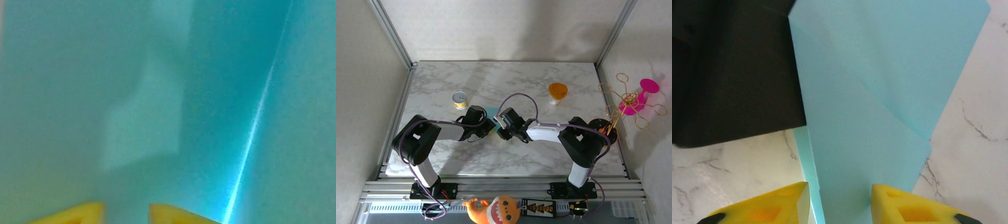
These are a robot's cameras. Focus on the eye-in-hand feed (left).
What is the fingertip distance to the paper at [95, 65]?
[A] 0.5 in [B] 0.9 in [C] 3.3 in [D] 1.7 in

[D]

